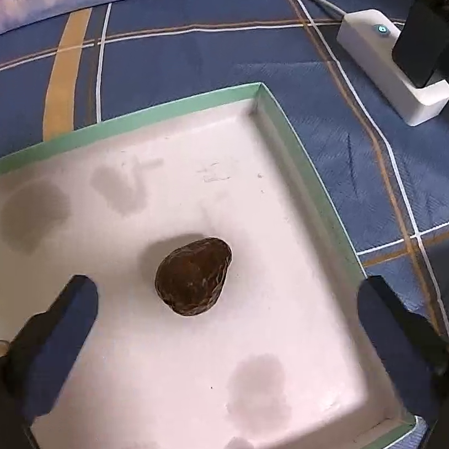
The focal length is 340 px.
Prompt: I want the one farther from the camera, the black charger at [419, 54] or the dark avocado at [192, 276].
Response: The black charger

Prompt: Next, the distance between the dark avocado at [192, 276] and the black charger at [419, 54]. A rough figure will do. Don't use digits.
Response: Two hundred thirteen millimetres

Prompt: Judging by the image, how wide do you think the dark avocado at [192, 276] is? A rough figure will do. Don't use digits.
Response: Thirty-three millimetres

